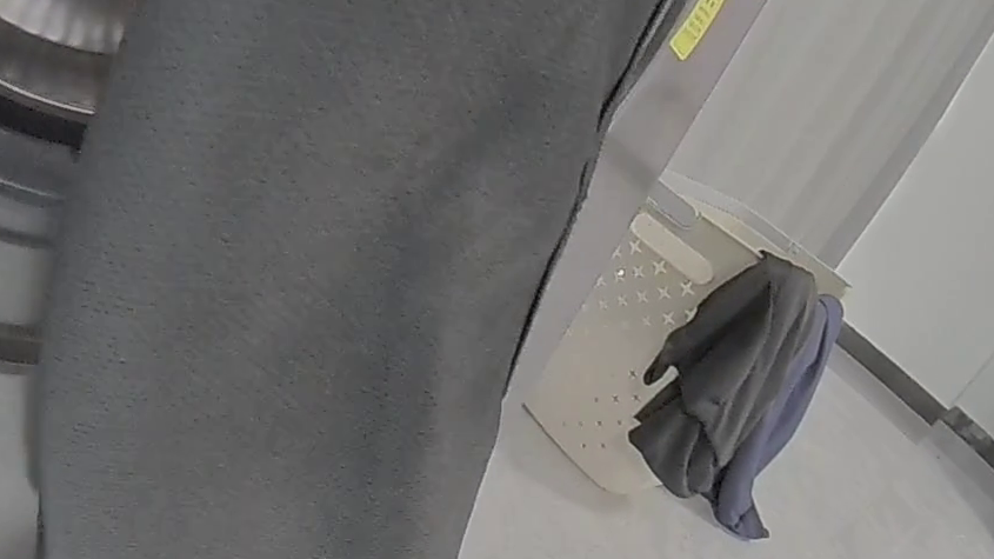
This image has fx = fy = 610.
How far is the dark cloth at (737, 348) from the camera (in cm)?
60.5
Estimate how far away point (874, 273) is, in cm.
212.5
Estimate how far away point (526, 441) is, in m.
0.758
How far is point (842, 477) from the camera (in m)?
1.200
